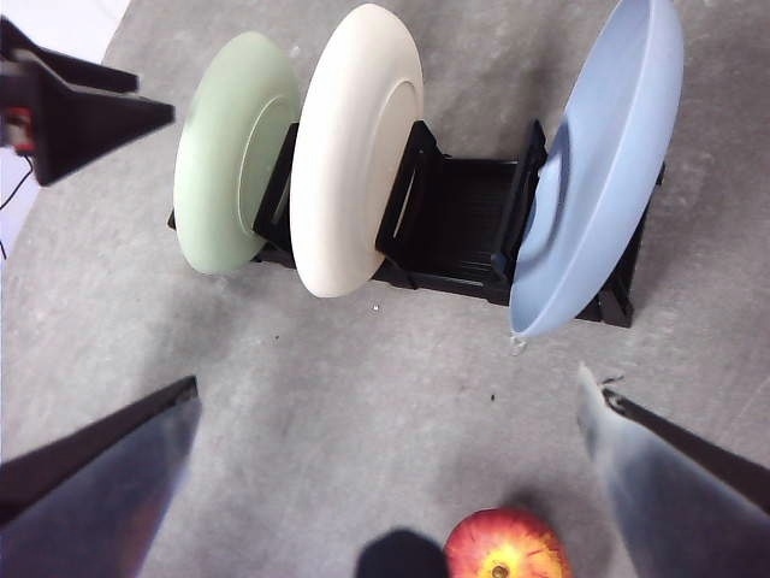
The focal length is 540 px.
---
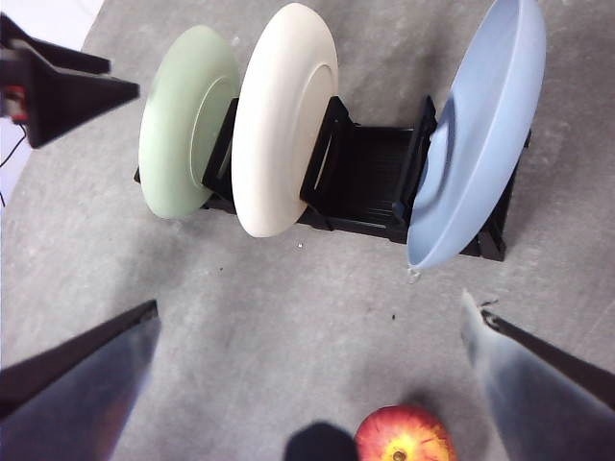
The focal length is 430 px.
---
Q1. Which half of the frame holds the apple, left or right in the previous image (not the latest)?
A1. Right.

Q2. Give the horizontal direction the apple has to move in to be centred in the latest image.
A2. Left.

